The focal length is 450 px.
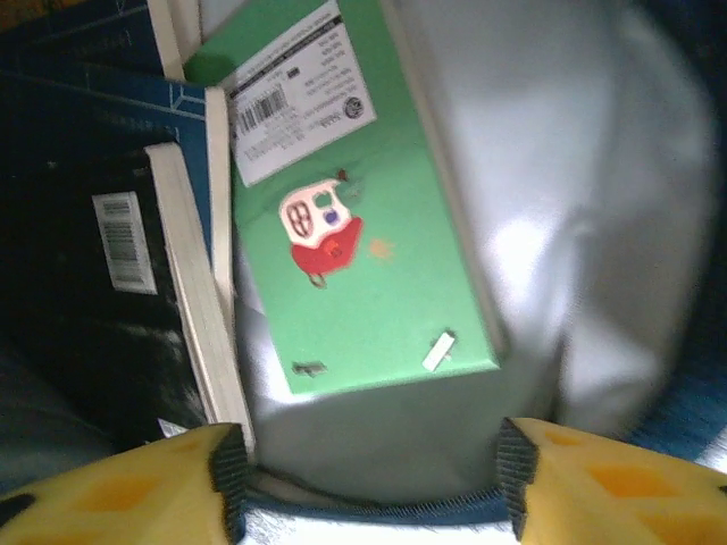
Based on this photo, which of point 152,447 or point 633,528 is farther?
point 152,447

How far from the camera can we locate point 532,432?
0.082 metres

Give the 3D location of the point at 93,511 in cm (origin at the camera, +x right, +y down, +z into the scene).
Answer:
(-3.8, 3.3, 6.1)

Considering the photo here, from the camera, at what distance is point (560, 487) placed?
6.7cm

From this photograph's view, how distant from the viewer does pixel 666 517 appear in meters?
0.058

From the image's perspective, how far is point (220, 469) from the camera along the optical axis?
0.080 meters

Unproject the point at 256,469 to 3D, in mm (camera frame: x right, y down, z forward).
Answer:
(-50, 89, 198)

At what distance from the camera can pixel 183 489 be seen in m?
0.065

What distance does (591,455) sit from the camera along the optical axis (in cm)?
7.2

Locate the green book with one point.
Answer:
(364, 227)

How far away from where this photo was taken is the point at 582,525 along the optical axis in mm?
61

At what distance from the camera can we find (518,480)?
85mm

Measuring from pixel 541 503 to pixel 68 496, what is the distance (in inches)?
2.92

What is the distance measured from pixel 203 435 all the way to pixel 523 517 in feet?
0.203

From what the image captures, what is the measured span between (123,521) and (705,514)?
7.7 cm
